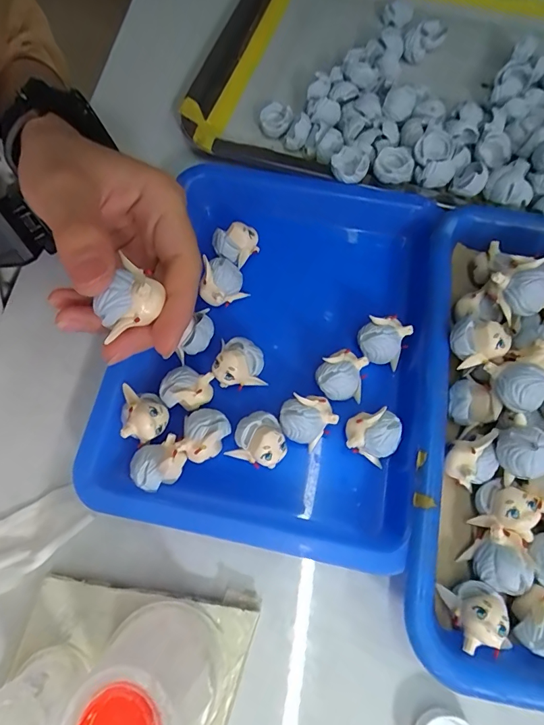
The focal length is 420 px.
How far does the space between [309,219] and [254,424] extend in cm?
14.6

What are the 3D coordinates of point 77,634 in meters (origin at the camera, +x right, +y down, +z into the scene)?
(-0.092, 0.129, 0.198)

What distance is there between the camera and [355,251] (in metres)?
0.275

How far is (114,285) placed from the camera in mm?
161

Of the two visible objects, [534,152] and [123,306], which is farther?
[534,152]

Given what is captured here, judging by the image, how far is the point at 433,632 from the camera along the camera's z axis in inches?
7.16

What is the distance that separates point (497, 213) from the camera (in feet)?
0.835

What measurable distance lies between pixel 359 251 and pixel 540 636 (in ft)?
0.723

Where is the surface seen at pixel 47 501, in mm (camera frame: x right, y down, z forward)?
(-121, 75, 225)

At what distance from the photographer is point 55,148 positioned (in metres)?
0.178

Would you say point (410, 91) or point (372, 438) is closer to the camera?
point (372, 438)

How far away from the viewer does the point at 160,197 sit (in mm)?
179

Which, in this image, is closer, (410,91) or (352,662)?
(352,662)

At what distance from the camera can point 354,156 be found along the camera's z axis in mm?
269

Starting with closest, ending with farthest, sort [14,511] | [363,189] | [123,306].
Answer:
[123,306]
[14,511]
[363,189]

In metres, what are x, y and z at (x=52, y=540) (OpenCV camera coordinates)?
(-0.111, 0.089, 0.211)

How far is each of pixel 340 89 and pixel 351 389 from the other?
218mm

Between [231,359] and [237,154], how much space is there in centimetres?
15.3

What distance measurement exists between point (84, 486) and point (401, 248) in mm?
231

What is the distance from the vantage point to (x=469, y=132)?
10.90 inches

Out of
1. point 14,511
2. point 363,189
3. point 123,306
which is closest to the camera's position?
point 123,306

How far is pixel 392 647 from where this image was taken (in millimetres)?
202

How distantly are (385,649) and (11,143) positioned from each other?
0.310 metres
